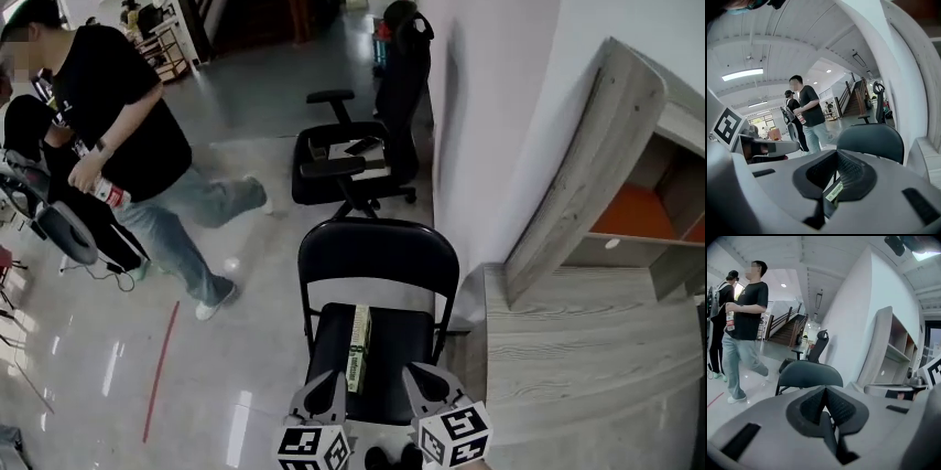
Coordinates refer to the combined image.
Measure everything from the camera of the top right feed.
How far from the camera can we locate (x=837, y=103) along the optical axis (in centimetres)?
376.9

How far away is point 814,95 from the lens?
0.99m

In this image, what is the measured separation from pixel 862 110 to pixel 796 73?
335.4 cm

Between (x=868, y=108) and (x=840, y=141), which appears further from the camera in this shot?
(x=868, y=108)

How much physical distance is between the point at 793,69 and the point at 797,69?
5.68 inches

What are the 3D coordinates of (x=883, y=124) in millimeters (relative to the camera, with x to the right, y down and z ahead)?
(302, 44, 275)

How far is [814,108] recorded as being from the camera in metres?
1.05

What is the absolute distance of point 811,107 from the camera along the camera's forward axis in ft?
3.33

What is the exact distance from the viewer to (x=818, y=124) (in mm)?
1078

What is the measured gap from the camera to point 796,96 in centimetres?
349.1

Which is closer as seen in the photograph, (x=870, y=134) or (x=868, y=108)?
(x=870, y=134)

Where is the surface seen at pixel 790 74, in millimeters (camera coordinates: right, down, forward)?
(-1455, -1776, 2575)

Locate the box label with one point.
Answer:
(834, 192)

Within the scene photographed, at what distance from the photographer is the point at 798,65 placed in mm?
2198

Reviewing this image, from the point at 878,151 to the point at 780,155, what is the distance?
1.340 ft

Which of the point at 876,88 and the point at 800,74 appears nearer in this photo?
the point at 876,88

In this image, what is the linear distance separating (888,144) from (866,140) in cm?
12.2

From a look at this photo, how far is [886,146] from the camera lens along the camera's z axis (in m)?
0.24
